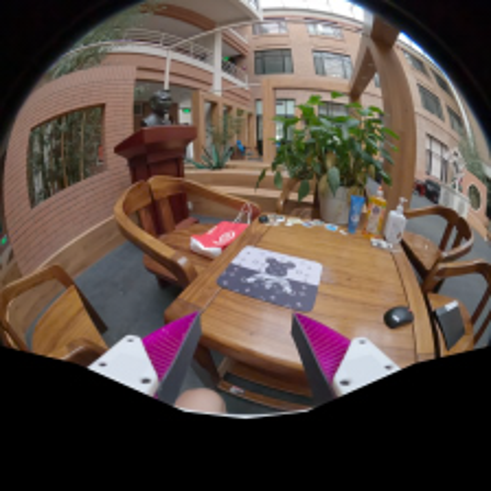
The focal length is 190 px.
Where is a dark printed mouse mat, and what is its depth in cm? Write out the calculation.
Location: (272, 277)
Opposite edges: (228, 266), (317, 288)
Span in the image = sqrt((317 - 228)^2 + (288 - 266)^2) = 92 px
Actual span ≈ 25.5 cm
Depth = focal length * actual span / span in the image = 190 * 25.5 / 92 = 52.7 cm
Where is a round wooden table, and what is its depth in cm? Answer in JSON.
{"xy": [329, 290], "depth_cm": 45.6}
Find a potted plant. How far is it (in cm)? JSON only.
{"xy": [329, 150], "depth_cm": 98.0}
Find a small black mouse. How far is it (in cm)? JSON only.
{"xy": [397, 316], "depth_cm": 31.5}
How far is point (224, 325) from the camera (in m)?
0.375
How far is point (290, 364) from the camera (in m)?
0.291
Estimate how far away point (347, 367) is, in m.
0.072
